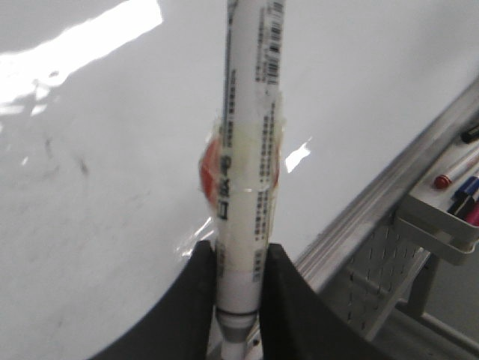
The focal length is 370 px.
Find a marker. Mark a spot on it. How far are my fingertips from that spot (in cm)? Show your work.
Where the fingertips would meet: at (238, 270), depth ≈ 11.6 cm
Marker: at (250, 131), depth ≈ 9.9 cm
Ahead = object depth - fingertip depth = 9.9 - 11.6 = -1.7 cm
Right of the fingertips ≈ 0.3 cm
Down from the fingertips ≈ -4.2 cm
Straight-line distance = sqrt(ahead^2 + right^2 + down^2) = sqrt((-1.7)^2 + 0.3^2 + (-4.2)^2) = 4.5 cm
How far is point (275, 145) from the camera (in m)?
0.104
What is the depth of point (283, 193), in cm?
19.2
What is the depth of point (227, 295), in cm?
10.7
